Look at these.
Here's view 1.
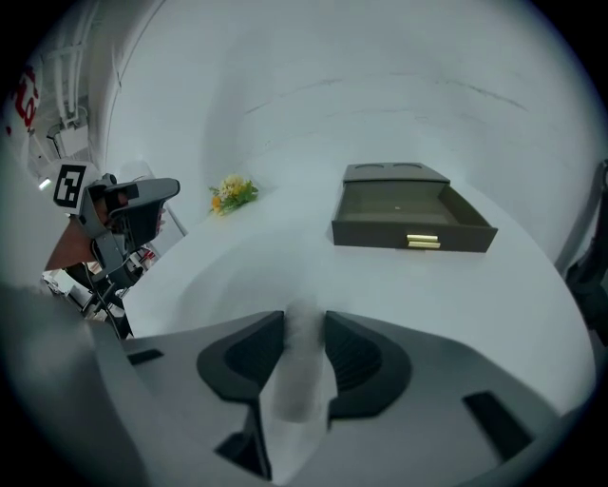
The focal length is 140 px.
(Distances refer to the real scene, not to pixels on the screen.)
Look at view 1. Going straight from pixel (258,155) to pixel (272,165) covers 57 millimeters.
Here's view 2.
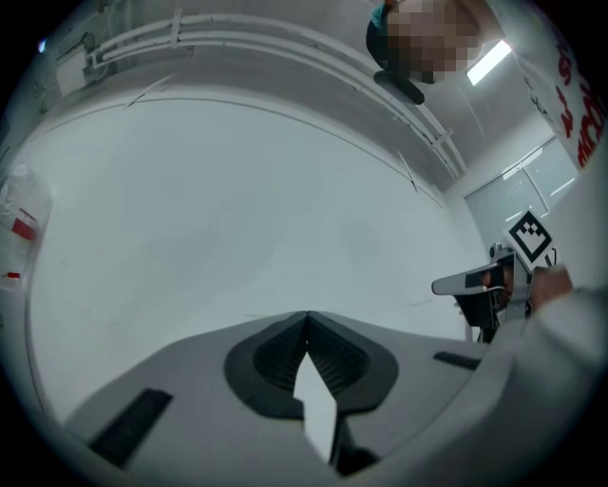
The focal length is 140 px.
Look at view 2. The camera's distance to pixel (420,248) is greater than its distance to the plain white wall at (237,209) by 305 millimeters.
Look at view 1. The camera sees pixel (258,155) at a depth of 420 millimeters.
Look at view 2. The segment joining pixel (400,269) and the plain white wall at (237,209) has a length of 618 millimeters.
